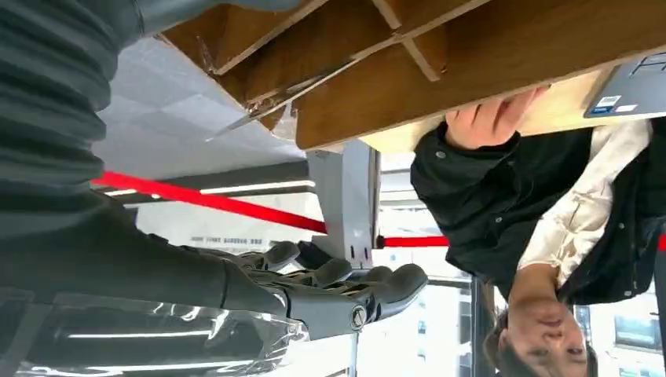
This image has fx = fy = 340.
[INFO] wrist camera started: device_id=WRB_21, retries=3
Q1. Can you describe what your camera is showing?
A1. The view is upside down and shows a dark robotic hand, a brown wooden surface with slats, red barrier tape, and someone in a black jacket over a white top.

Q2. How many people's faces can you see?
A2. Just one

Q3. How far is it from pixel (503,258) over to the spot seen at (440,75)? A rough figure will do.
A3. 74 cm

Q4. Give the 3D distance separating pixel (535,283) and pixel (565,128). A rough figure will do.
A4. 39 cm

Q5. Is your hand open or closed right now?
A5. Open, with fingers extended

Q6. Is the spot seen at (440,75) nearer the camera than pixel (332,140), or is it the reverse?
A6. the spot seen at (440,75)

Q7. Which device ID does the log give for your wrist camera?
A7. WRB_21

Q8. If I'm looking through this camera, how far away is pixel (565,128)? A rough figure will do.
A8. 51 cm

